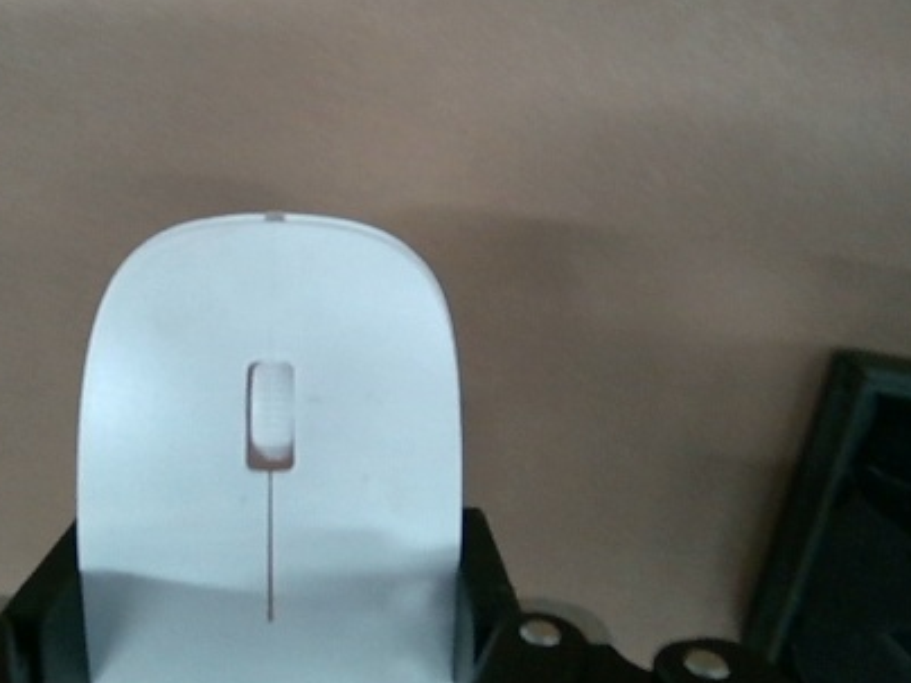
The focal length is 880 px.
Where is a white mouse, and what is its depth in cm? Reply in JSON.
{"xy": [269, 497], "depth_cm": 12.6}
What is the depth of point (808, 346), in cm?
18.9
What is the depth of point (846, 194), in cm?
18.1
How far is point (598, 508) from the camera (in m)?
0.202
